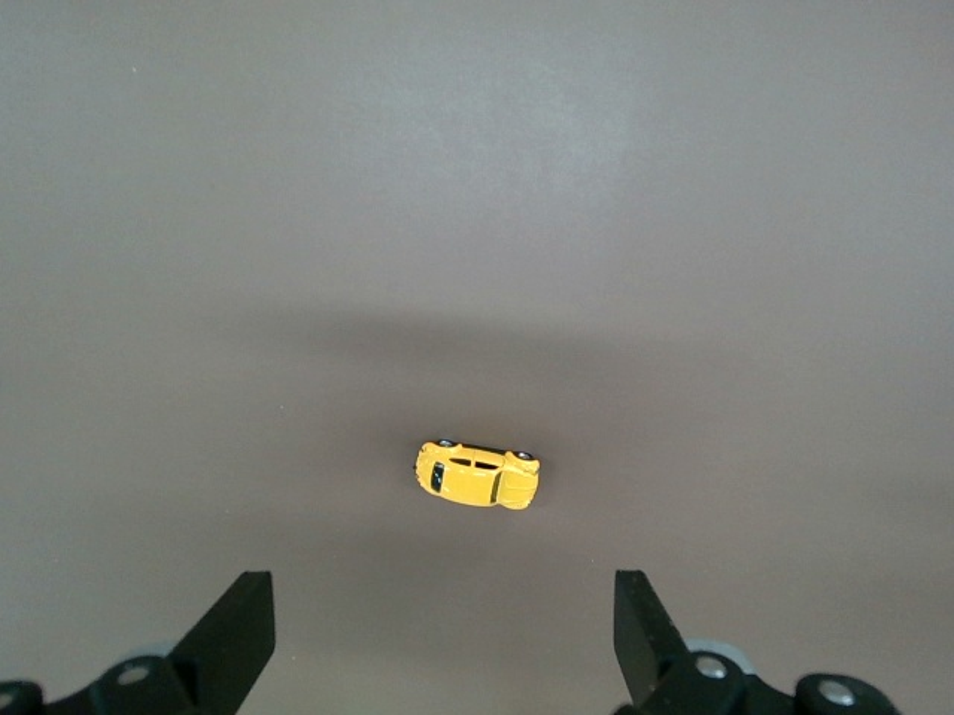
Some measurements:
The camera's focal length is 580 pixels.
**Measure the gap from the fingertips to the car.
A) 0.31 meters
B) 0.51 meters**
A

